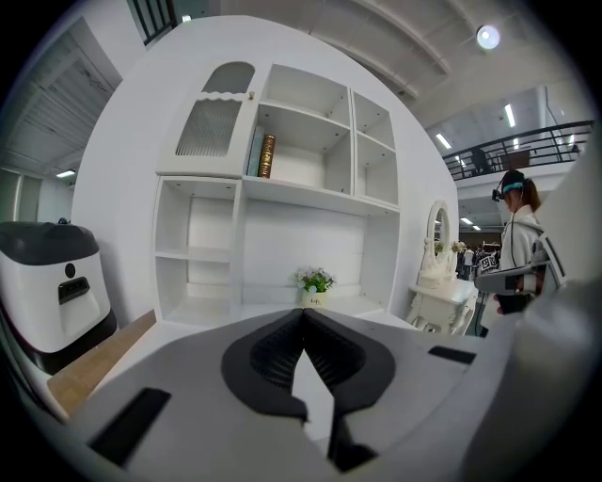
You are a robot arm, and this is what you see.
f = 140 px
<question>Determine whether the spot at pixel (259, 326) or the spot at pixel (245, 202) is closer to the camera.</question>
<answer>the spot at pixel (259, 326)</answer>
<question>The spot at pixel (228, 247) and the spot at pixel (351, 241): distance, in centimetres?</question>
<answer>approx. 65.7 cm</answer>
<question>From the camera, how far is the spot at pixel (228, 247), in centimetres?</question>
<answer>approx. 60.7 cm</answer>
<question>Is the camera more than 100 cm away from the spot at pixel (342, 191)?</question>
<answer>no</answer>
<question>Which lies at the greater depth: the spot at pixel (325, 140) or the spot at pixel (422, 284)?</question>
<answer>the spot at pixel (422, 284)</answer>
<question>Depth of the spot at pixel (351, 241) from the viewer, in centimetres?</question>
<answer>approx. 80.4 cm</answer>
